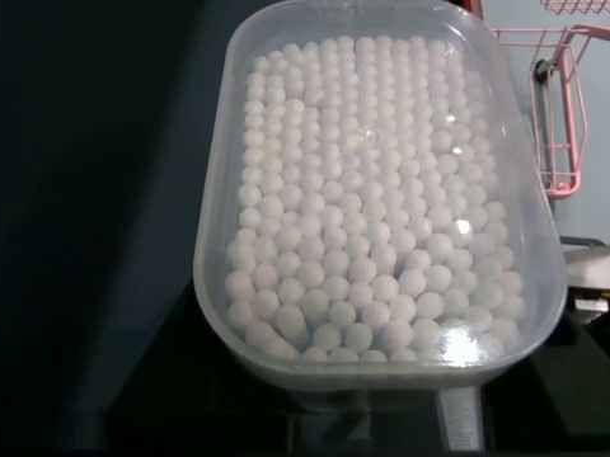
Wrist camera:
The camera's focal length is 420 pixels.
Say how much deeper the spot at pixel (52,330) sits than the tub at pixel (372,191).
A. 1.6 cm
B. 2.7 cm
C. 4.7 cm
D. 8.1 cm
C.
How much farther off is the spot at pixel (141,271) than the spot at pixel (384,210)?
A. 12.9 cm
B. 6.1 cm
C. 27.6 cm
B.
does the spot at pixel (543,100) sit closer to the lens than the spot at pixel (5,227) does
A. No
B. Yes
A.
